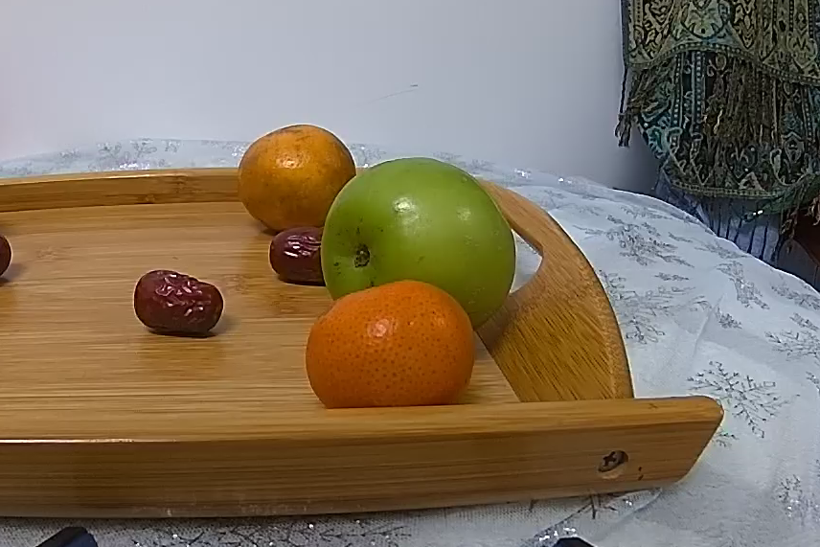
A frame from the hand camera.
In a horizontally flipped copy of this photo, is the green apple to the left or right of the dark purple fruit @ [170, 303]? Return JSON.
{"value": "left"}
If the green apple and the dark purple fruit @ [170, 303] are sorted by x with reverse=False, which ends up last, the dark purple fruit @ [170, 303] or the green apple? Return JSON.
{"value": "the green apple"}
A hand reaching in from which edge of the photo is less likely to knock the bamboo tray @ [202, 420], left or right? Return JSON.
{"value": "right"}
